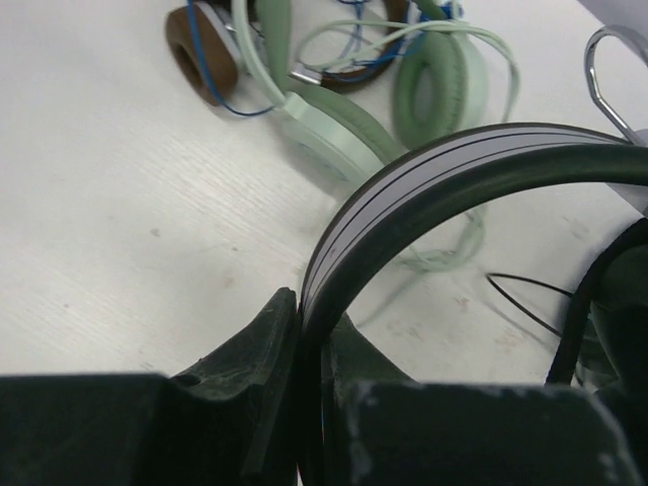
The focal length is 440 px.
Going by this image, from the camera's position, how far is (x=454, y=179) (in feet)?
0.29

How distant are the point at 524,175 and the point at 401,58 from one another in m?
0.39

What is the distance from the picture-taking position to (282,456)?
8.3 cm

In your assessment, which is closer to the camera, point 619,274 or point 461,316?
point 619,274

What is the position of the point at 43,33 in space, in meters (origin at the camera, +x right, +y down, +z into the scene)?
(-0.243, -0.181, 0.378)

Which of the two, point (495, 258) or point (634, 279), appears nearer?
point (634, 279)

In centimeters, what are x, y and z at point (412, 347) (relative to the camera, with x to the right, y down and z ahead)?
(9.0, 10.6, 44.2)

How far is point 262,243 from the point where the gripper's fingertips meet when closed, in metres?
0.27

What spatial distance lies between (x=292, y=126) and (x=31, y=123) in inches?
9.02

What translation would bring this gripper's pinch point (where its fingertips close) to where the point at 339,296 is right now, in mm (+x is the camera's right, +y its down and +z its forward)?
(8, -7, -51)

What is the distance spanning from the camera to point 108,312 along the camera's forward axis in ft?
1.27

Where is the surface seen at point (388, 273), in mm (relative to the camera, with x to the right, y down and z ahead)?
(64, 31, 438)

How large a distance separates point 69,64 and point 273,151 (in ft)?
0.63

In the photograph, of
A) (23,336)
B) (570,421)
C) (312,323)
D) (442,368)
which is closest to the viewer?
(570,421)

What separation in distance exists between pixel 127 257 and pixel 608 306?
1.201ft

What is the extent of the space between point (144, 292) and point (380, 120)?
27.6cm

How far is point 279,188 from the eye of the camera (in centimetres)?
41.7

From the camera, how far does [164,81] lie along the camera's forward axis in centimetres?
39.7

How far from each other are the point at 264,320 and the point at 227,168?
0.32 m

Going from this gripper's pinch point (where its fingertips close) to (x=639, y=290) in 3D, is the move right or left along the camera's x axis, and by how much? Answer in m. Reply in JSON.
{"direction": "right", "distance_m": 0.101}

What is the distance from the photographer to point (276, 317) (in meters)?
0.11

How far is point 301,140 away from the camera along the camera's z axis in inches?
13.90

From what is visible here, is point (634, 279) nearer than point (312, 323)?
No

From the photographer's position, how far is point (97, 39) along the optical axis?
38.6 cm

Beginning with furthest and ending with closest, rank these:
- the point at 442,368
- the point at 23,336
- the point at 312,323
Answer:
the point at 442,368 > the point at 23,336 > the point at 312,323

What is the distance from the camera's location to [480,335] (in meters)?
0.46

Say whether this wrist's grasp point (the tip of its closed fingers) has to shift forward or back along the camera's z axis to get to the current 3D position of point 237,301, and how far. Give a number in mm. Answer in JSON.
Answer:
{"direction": "forward", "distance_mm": 260}
